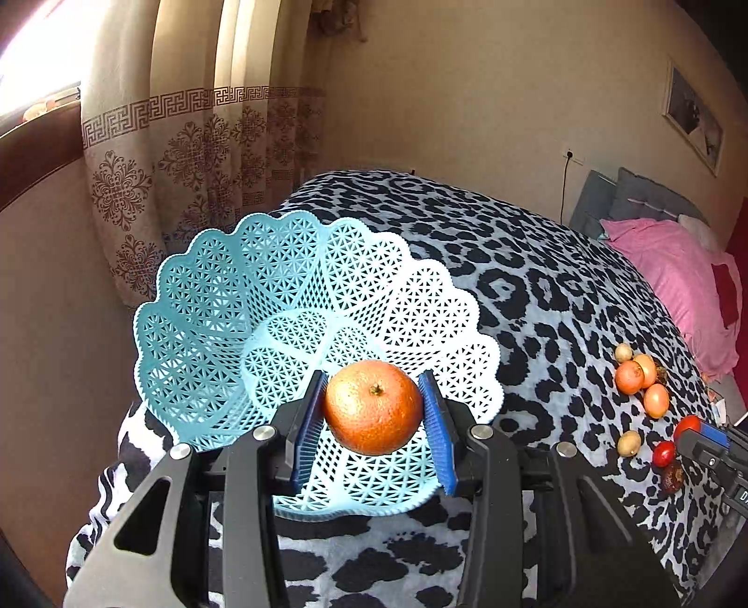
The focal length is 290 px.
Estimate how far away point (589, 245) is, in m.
0.487
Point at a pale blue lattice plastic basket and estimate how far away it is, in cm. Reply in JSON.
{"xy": [205, 318], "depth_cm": 16.4}
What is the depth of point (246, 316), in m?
0.194
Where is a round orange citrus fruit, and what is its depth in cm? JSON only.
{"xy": [373, 407], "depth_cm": 10.0}
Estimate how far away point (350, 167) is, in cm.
156.8
